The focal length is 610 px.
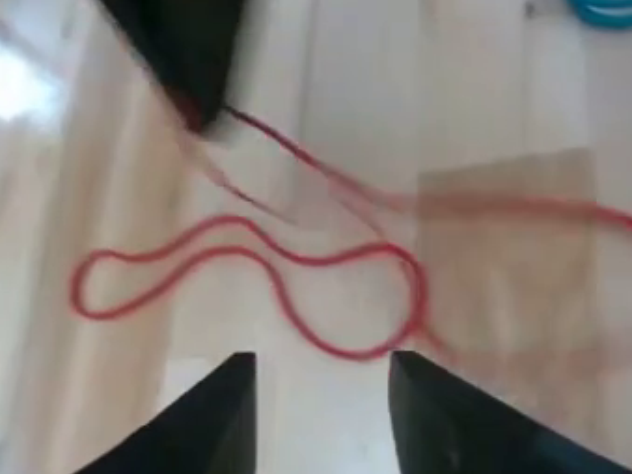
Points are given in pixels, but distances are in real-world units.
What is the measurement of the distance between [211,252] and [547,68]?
121 millimetres

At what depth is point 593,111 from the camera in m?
0.170

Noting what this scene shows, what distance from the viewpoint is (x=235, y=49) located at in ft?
0.562

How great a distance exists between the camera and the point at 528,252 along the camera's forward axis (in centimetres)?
16.3

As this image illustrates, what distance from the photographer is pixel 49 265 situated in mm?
252

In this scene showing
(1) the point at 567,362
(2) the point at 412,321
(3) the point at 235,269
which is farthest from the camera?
(3) the point at 235,269

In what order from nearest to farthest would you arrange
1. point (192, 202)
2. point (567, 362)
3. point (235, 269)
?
point (567, 362) < point (235, 269) < point (192, 202)

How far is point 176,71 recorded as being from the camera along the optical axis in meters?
0.171

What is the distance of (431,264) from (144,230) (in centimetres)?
11.6

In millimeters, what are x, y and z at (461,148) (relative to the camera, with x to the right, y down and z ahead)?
(42, -26, 184)

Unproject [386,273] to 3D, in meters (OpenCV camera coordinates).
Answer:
(0.020, 0.011, 0.179)

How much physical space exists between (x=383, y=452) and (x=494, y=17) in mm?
135

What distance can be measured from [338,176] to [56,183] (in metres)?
0.144

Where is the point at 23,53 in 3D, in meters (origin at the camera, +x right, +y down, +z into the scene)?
(-0.161, -0.101, 0.326)

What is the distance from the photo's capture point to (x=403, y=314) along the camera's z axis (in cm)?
17.2

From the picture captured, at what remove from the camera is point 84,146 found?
270 mm

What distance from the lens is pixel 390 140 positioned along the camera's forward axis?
19.6 centimetres

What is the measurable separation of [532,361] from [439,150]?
6.9 cm

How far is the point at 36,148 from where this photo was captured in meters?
0.288

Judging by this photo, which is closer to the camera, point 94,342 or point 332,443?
point 332,443

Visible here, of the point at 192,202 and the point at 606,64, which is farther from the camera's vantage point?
the point at 192,202

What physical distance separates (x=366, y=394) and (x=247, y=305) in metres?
0.052

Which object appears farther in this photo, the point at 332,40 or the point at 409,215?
the point at 332,40
